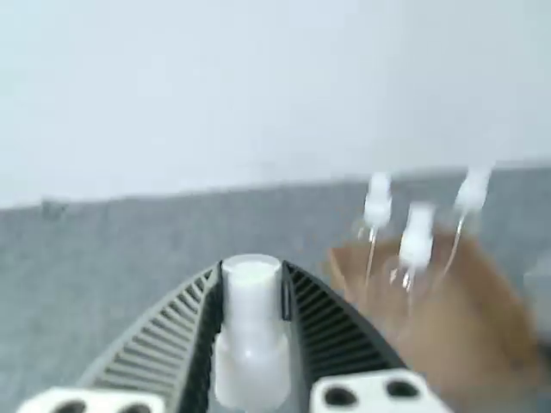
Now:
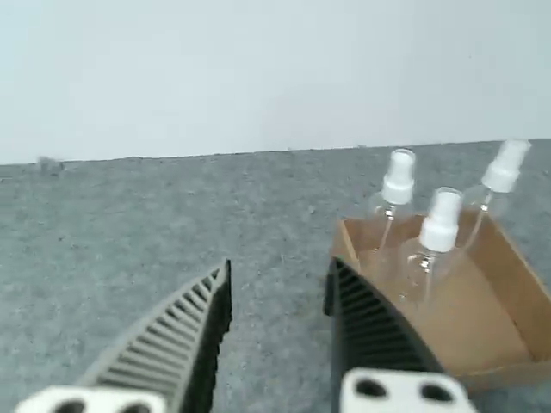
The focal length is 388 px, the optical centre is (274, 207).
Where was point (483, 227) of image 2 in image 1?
[460, 245]
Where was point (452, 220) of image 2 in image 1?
[425, 234]
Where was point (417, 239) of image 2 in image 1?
[397, 257]
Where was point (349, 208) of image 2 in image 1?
[337, 237]
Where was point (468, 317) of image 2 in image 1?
[456, 334]
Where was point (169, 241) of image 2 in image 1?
[165, 274]
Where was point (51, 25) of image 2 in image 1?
[56, 78]
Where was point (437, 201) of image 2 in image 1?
[411, 217]
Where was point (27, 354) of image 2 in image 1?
[26, 386]
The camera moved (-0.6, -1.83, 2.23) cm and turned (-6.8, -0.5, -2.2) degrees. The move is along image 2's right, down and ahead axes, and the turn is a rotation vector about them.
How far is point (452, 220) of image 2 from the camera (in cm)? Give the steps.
Same point in image 1: (425, 234)
Lens distortion: small
Corrected for the turn = (425, 234) rotated by (6.8, 0.5, 2.2) degrees = (428, 194)
Disparity in y = 194 − 220 = -26 px
Pixels from centre = 194 − 207 = -13 px
Depth = (focal length × move down − pixels from centre × move ahead) / disparity = (388 × (-1.83) − (-13) × 2.23) / (-26) = (-710.04 − (-28.99)) / (-26) = -681.05 / (-26) = 26.2 cm
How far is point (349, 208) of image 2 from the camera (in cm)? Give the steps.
Same point in image 1: (337, 237)
Lens distortion: small
Corrected for the turn = (337, 237) rotated by (6.8, 0.5, 2.2) degrees = (340, 193)
Disparity in y = 193 − 208 = -15 px
Pixels from centre = 193 − 207 = -14 px
Depth = (focal length × move down − pixels from centre × move ahead) / disparity = (388 × (-1.83) − (-14) × 2.23) / (-15) = (-710.04 − (-31.22)) / (-15) = -678.82 / (-15) = 45.3 cm
